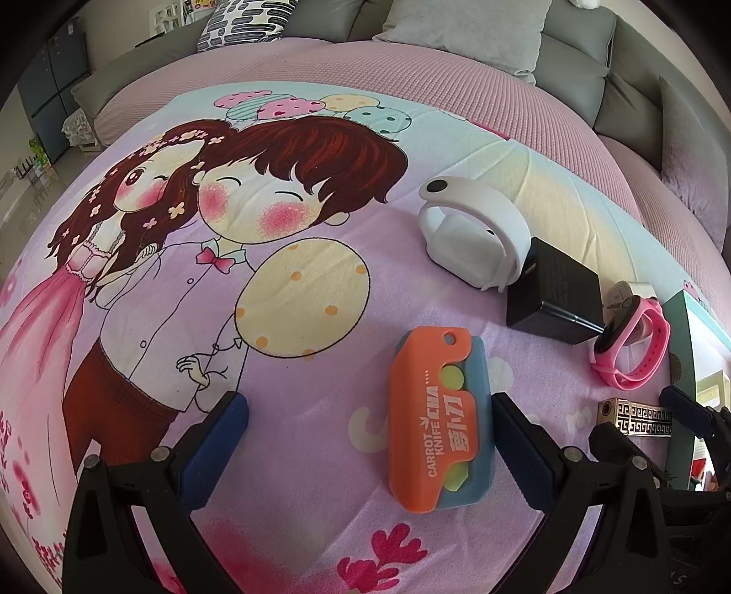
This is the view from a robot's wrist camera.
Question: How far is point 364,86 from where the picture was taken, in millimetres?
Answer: 274

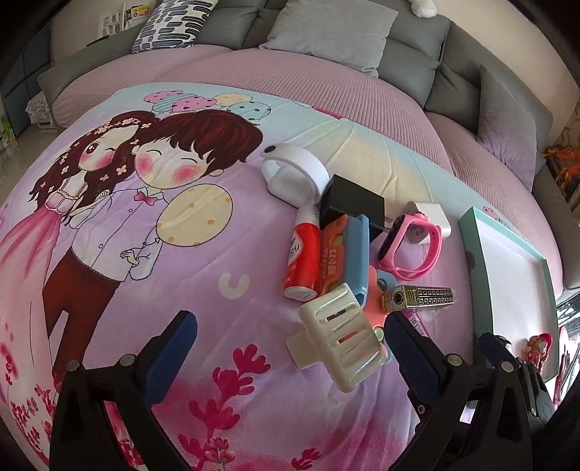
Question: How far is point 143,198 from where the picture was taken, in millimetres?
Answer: 167

